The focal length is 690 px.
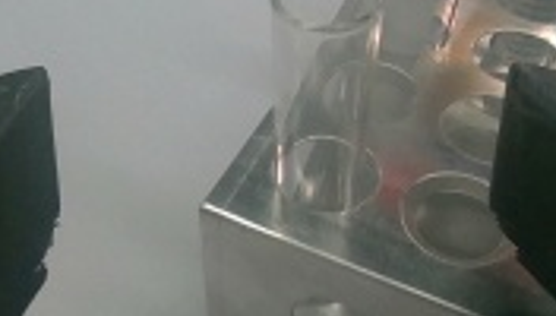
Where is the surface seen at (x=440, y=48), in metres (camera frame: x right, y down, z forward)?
(0.034, -0.023, 0.148)

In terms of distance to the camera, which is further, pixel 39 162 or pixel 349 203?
pixel 349 203

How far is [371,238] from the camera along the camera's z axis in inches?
4.49

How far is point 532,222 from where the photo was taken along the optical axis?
9.1 cm

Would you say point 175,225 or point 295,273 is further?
point 175,225

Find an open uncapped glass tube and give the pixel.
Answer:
(320,80)

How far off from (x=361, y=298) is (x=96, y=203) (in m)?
0.12

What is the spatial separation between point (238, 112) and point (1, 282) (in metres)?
0.16

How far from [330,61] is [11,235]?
0.05 meters

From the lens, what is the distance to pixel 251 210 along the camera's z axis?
0.12 meters

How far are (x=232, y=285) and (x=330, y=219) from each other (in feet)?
0.09

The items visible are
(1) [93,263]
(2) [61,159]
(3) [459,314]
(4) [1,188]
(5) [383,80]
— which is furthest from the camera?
(2) [61,159]

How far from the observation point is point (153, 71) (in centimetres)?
25.0

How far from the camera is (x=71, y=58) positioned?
0.25m

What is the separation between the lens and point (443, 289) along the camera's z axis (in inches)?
4.27

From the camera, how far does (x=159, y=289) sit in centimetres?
18.8

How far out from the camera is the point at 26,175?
8.7 centimetres

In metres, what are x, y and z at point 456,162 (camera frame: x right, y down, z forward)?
(0.032, 0.001, 0.126)
